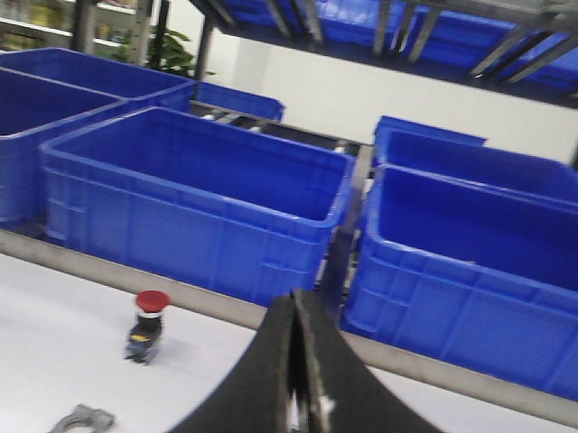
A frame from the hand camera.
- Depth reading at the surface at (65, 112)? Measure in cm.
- 92.9 cm
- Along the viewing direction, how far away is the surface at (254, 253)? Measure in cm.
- 60.6 cm
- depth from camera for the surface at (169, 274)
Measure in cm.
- 65.4 cm
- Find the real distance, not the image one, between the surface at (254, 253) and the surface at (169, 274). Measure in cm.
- 14.1 cm
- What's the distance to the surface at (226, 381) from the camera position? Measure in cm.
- 7.6 cm
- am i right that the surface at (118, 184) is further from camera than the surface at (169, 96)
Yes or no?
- No
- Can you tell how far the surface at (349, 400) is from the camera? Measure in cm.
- 6.9 cm
